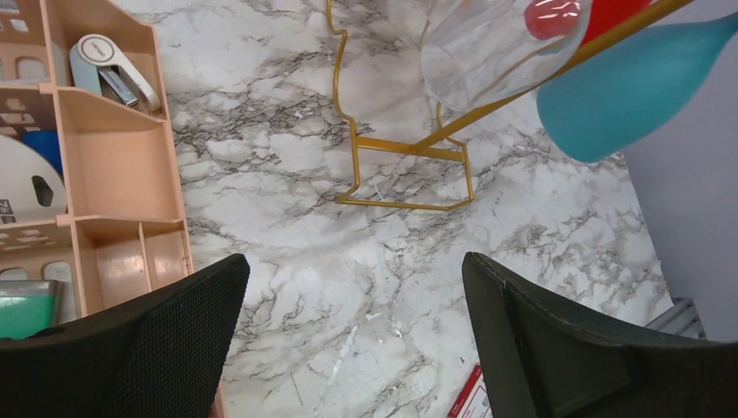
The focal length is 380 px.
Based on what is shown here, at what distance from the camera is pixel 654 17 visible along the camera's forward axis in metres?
0.214

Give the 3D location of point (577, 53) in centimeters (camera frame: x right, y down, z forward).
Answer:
(13.8, -10.7, 25.1)

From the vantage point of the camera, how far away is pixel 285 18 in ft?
1.359

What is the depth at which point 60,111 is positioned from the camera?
219 millimetres

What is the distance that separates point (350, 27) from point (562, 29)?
1.013ft

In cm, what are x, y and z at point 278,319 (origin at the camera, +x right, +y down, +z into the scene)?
(-8.6, 9.6, 34.2)

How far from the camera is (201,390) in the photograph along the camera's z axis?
10.8cm

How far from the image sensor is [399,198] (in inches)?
17.25

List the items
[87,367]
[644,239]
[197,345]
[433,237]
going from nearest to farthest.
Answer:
[87,367]
[197,345]
[433,237]
[644,239]

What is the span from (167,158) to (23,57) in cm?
13.2

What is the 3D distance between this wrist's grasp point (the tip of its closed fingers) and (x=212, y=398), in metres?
0.066

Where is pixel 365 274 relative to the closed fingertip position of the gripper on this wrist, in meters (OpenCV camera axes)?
(0.000, 0.045, 0.247)

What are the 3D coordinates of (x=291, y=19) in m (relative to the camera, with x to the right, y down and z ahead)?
(-0.091, -0.216, 0.417)

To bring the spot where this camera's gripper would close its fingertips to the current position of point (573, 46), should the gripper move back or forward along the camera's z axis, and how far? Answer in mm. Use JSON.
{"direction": "forward", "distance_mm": 66}

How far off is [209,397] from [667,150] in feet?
2.789

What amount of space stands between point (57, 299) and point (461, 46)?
1.035ft

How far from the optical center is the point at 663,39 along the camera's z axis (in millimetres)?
250

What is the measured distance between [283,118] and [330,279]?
0.170m

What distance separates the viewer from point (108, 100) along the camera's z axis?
0.248 meters

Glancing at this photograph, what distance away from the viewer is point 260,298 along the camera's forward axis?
33.9 centimetres

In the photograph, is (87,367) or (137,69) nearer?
(87,367)

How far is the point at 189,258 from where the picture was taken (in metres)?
0.280

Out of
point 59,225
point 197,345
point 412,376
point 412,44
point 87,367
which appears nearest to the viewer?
point 87,367

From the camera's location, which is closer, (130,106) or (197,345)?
(197,345)

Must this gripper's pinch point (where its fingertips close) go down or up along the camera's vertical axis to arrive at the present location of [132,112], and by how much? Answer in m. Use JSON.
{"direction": "up", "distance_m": 0.092}

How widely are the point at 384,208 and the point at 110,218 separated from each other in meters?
0.263

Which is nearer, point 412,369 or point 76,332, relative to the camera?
point 76,332
